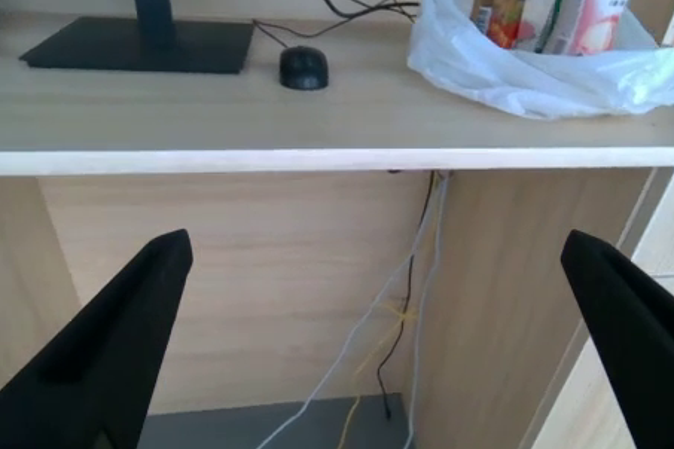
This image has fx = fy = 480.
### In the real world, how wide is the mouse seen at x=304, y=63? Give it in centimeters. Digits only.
4.7

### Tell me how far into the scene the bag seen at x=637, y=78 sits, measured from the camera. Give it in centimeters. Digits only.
37.4

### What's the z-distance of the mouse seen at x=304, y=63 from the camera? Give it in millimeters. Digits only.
470

